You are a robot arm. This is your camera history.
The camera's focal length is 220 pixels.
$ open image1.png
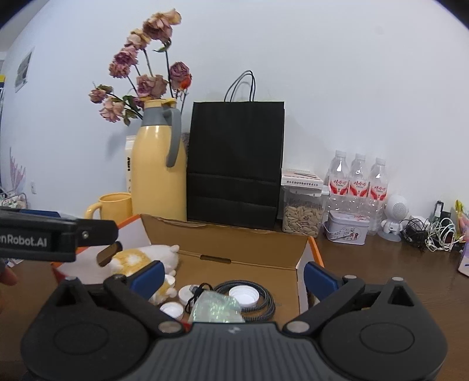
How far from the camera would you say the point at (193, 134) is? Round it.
56 centimetres
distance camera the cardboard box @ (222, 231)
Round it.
38 centimetres
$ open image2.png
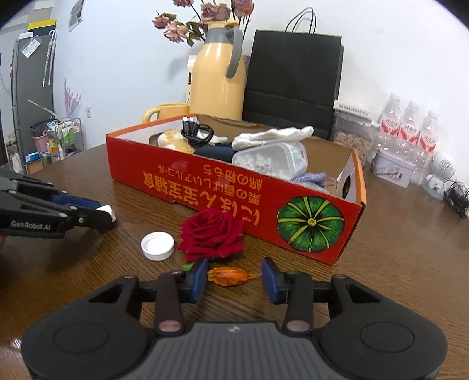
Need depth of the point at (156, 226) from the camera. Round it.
22 centimetres
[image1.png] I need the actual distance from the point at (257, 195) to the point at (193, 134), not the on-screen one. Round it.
24 centimetres
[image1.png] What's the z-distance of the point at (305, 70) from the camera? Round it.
52 centimetres
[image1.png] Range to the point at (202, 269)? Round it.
37 centimetres
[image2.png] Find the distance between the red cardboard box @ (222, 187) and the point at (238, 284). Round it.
9 centimetres
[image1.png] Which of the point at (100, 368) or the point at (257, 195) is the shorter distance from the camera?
the point at (100, 368)
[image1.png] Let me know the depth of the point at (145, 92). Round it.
45 centimetres
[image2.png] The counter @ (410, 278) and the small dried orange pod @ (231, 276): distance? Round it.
20 centimetres
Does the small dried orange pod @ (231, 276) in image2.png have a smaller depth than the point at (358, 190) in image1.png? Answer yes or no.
yes
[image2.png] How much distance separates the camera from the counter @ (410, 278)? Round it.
18 centimetres
